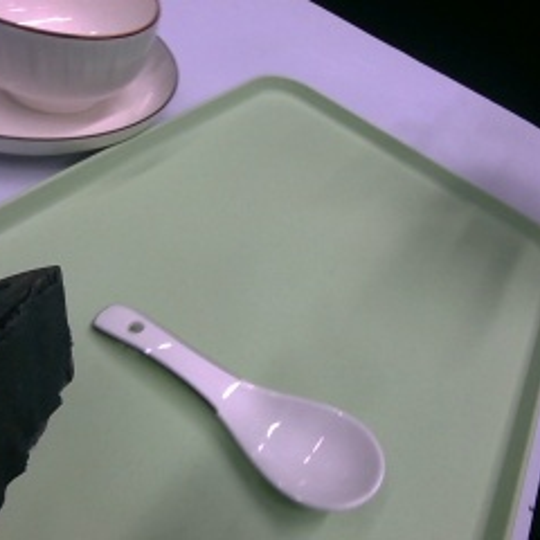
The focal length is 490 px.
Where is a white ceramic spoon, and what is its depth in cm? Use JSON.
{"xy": [313, 451], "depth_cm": 18.9}
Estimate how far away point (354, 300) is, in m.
0.268
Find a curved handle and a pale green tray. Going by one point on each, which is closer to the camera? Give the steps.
Curved handle: pixel (122, 322), depth ~ 21.2 cm
Pale green tray: pixel (327, 264), depth ~ 28.1 cm
Comparison: 21.2 < 28.1
Closer: curved handle
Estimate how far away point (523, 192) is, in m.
0.404
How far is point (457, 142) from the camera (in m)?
0.427
